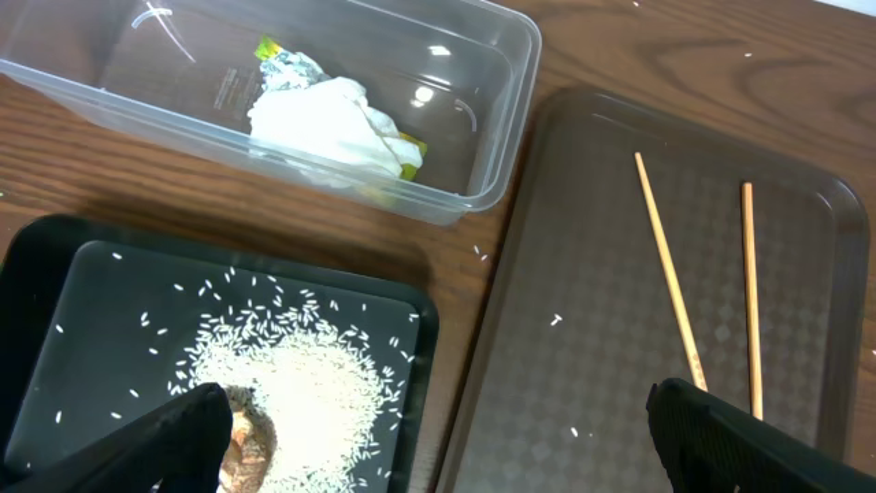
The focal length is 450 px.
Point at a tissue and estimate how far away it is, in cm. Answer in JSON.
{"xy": [329, 123], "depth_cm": 30.0}
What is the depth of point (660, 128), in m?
0.384
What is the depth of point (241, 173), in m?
0.339
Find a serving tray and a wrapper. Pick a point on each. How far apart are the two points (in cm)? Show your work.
Serving tray: pixel (590, 343), depth ≈ 34.5 cm
Wrapper: pixel (281, 58), depth ≈ 29.8 cm
Gap across the image ≈ 30.1 cm
Depth gap = 34.5 - 29.8 = 4.7 cm
Distance = √(gap across the image² + depth gap²) = √(30.1² + 4.7²) = 30.5 cm
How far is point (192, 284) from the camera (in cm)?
31.8
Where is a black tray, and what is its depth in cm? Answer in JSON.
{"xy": [82, 240], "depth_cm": 30.9}
